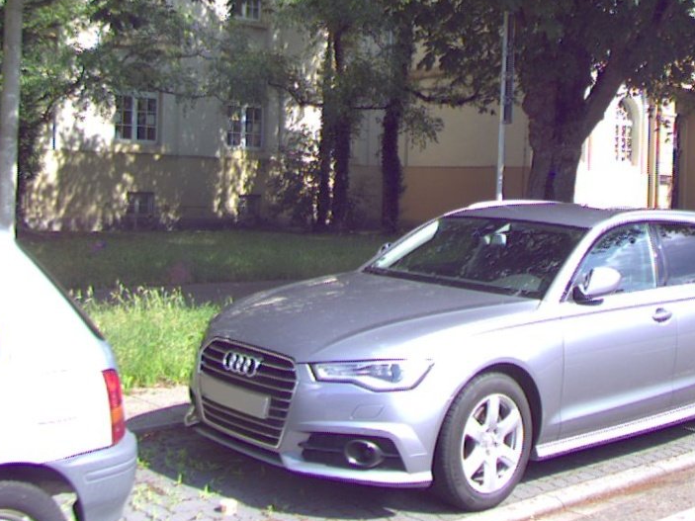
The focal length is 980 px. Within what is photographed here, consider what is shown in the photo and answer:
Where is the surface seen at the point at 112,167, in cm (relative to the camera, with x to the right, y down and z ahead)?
(-684, -260, 2821)

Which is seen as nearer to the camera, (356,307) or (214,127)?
(356,307)

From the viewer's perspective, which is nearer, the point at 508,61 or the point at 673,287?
the point at 673,287

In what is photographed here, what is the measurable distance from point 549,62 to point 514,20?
943 mm

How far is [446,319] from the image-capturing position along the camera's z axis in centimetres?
487

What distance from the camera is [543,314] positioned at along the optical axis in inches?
205

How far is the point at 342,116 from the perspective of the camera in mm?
27902

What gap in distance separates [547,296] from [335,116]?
921 inches

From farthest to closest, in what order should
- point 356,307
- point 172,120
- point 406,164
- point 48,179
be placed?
1. point 406,164
2. point 172,120
3. point 48,179
4. point 356,307

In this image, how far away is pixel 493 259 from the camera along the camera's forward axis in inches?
287

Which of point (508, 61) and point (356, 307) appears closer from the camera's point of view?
point (356, 307)

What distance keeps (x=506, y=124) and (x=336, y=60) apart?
58.2 ft

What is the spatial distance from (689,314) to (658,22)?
5875 millimetres

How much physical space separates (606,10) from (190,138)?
20.8 metres

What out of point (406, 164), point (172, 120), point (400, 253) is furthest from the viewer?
point (406, 164)

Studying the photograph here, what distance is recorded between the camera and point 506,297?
5325 mm

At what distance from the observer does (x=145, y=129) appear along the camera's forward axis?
32.6 meters

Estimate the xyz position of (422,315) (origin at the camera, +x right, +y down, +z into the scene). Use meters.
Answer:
(0.38, 0.26, 4.95)

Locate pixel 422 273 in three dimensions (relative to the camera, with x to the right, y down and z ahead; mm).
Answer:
(521, 78, 6846)

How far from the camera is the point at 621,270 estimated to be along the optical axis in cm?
669

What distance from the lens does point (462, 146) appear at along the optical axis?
3307cm

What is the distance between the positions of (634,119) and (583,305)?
31430mm

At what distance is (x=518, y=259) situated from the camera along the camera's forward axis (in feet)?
23.3
